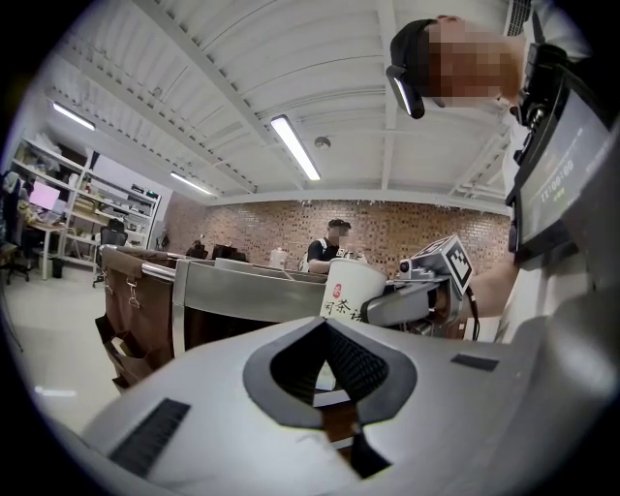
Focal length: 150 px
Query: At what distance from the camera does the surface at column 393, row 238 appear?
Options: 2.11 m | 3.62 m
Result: 2.11 m
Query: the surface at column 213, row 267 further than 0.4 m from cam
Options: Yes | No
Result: No
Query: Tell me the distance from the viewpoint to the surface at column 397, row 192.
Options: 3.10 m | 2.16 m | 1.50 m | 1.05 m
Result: 2.16 m
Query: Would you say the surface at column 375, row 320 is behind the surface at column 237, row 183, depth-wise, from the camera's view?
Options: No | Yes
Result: No
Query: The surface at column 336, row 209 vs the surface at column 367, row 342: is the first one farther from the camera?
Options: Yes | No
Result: Yes
